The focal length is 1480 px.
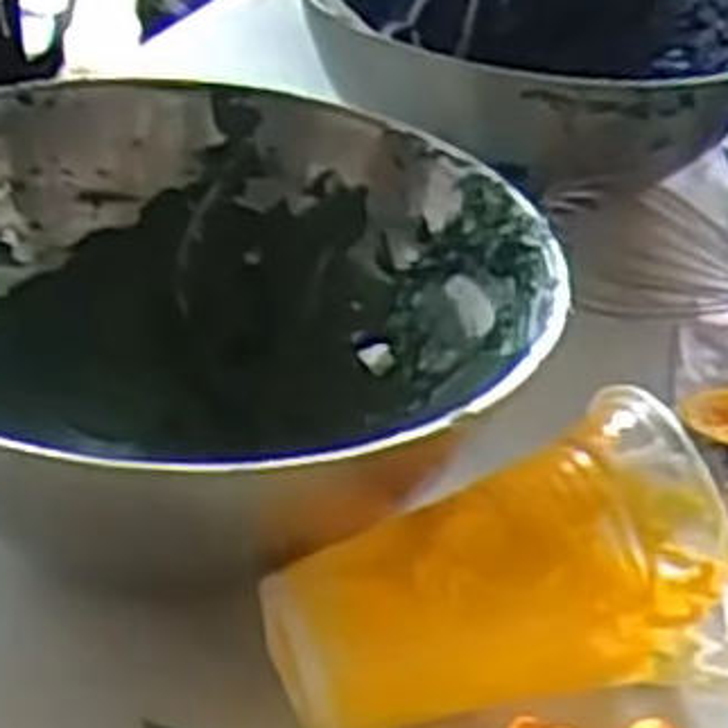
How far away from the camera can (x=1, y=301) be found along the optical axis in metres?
0.553

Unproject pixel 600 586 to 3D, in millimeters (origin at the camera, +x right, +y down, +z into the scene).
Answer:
(64, 61, 402)

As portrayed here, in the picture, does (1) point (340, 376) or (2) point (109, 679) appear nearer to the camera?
(2) point (109, 679)

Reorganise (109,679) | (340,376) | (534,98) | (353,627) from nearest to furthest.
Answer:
(353,627) → (109,679) → (340,376) → (534,98)

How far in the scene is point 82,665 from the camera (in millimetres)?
439

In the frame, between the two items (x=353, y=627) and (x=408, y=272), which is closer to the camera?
(x=353, y=627)

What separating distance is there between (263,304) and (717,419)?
177 mm

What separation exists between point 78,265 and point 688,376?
0.809 feet

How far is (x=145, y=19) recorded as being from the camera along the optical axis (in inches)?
79.05

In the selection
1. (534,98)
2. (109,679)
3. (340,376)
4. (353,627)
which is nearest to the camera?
(353,627)

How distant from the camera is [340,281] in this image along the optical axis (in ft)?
1.876

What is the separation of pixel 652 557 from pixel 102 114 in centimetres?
28.7

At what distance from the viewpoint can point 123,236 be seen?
1.912ft

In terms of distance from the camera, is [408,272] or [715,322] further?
[715,322]

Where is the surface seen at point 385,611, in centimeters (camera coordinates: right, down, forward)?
(0.6, 6.7, 39.5)

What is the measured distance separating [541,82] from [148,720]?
1.071 ft

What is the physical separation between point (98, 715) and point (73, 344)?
17.3 centimetres

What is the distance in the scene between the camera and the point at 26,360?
0.540m

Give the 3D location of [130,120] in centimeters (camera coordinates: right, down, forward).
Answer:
(-9.1, -9.4, 57.6)

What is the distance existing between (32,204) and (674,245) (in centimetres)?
28.1

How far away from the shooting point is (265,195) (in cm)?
58.6

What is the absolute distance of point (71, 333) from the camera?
558 mm

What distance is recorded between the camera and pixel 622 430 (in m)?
0.426
